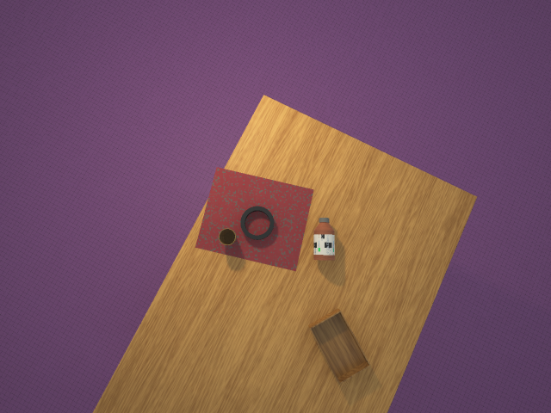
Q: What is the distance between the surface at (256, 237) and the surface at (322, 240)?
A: 197mm.
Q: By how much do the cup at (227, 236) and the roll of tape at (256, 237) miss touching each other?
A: 23mm.
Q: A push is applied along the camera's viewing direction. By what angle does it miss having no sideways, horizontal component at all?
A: 8 deg.
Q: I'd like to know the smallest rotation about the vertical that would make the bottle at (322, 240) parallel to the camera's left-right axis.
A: 89 deg.
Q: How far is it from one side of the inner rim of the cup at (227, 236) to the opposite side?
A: 46mm.
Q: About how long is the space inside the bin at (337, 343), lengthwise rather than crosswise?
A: 165mm.
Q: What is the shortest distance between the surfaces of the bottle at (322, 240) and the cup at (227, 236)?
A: 231mm.
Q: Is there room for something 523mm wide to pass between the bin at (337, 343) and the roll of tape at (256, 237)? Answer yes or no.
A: No.
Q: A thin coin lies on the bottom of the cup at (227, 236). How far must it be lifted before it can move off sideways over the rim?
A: 54mm.
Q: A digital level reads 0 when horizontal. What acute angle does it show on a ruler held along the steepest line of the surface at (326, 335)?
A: 0 deg.
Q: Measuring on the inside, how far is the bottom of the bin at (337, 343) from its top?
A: 37mm.
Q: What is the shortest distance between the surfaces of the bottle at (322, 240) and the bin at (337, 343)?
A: 143mm.
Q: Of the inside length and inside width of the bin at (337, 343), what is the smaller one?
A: 96mm.
